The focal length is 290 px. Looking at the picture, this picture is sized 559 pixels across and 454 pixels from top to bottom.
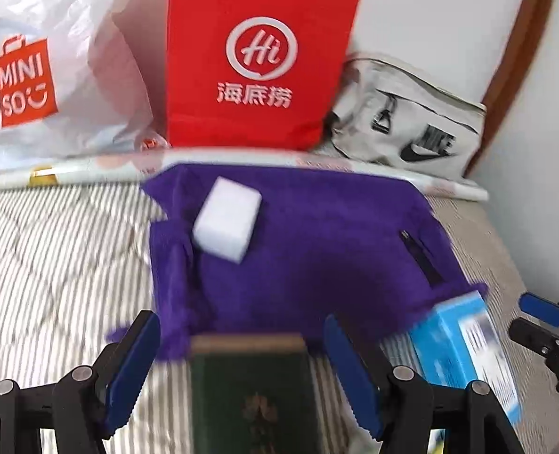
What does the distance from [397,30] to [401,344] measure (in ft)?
1.661

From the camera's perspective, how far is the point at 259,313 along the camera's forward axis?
250 mm

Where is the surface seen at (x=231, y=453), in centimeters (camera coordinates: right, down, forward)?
(-2.2, 12.7, 12.4)

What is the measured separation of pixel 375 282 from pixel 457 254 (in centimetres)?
19.6

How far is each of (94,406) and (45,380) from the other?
189 millimetres

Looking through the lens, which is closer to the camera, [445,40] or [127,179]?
[127,179]

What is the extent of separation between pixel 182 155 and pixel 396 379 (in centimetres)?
31.6

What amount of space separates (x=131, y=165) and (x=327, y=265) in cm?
24.9

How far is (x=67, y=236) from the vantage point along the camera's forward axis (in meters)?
0.249

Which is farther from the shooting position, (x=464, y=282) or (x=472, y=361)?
(x=464, y=282)

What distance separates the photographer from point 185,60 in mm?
292

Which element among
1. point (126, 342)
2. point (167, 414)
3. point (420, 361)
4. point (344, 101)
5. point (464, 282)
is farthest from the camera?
point (344, 101)

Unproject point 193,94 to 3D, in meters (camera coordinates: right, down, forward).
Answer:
(-0.106, -0.171, 0.332)

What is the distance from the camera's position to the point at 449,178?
0.479 metres

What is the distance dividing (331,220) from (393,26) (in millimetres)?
387

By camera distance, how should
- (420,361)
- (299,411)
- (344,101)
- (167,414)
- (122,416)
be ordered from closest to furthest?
(122,416) < (299,411) < (167,414) < (420,361) < (344,101)

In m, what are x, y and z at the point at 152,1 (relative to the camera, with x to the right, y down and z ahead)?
(-0.144, -0.286, 0.251)

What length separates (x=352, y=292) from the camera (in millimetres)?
291

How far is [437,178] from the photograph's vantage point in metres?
0.459

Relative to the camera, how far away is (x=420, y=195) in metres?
0.398

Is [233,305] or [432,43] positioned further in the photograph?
[432,43]

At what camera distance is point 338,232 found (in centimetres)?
34.4

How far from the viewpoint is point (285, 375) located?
0.165 metres
